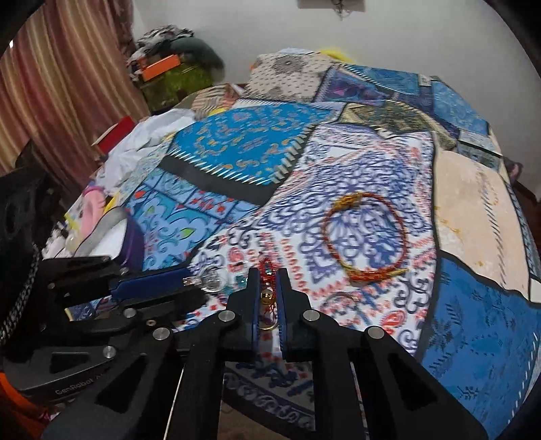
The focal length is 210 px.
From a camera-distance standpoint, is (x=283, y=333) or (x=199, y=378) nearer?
(x=199, y=378)

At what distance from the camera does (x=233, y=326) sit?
0.237ft

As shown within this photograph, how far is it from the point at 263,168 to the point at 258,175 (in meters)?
0.012

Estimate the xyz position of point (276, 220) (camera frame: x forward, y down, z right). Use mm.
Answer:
(146, -2, 9)

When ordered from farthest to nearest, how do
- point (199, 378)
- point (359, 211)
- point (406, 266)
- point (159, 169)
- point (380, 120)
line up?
point (380, 120) > point (159, 169) > point (359, 211) > point (406, 266) > point (199, 378)

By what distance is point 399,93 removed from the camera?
431mm

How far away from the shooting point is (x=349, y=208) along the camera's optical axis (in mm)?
137

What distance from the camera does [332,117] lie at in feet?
1.090

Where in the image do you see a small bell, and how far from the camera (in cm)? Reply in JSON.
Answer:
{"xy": [266, 294], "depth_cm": 11.7}

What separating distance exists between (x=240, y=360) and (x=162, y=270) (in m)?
0.089

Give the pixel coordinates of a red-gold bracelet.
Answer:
(365, 237)

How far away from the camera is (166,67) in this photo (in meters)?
1.048

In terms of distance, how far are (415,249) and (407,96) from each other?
1.946ft

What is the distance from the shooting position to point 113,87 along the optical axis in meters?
1.099

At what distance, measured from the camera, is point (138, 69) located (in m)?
1.093

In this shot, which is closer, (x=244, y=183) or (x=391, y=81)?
(x=244, y=183)

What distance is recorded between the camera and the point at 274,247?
13.7 cm

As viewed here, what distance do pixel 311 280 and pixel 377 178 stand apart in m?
0.098

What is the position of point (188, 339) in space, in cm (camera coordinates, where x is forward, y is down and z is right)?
(6.5, 4.2, -2.8)
